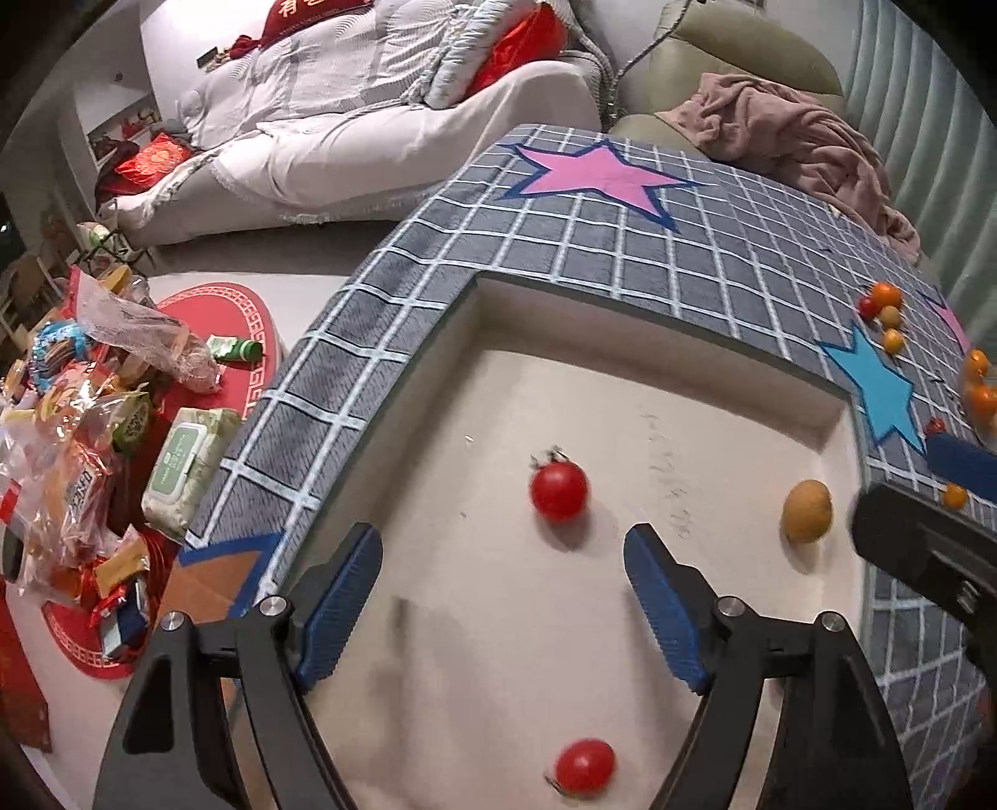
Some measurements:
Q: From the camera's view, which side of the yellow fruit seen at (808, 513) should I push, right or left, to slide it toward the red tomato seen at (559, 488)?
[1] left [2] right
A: [2]
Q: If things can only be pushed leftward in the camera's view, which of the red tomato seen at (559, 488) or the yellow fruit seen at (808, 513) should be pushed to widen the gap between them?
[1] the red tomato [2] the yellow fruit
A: [1]
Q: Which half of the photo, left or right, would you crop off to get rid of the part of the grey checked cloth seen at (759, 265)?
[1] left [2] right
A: [2]
